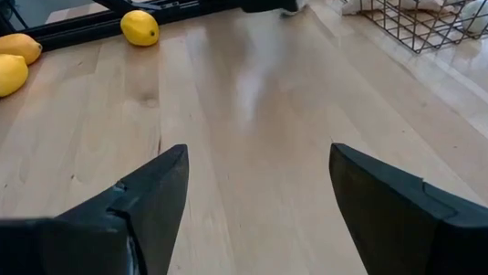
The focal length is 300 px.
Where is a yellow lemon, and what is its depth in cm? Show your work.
Pixel: (1, 74)
Opposite edges: (0, 55), (0, 96)
Size in the image = 96 - 55 = 41 px
Physical size ≈ 5.7 cm
Distance from the camera = focal length · physical size / size in the image = 300 · 5.7 / 41 = 41.7 cm
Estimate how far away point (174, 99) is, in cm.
35.6
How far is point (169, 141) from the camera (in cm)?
30.5
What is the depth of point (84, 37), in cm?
50.2
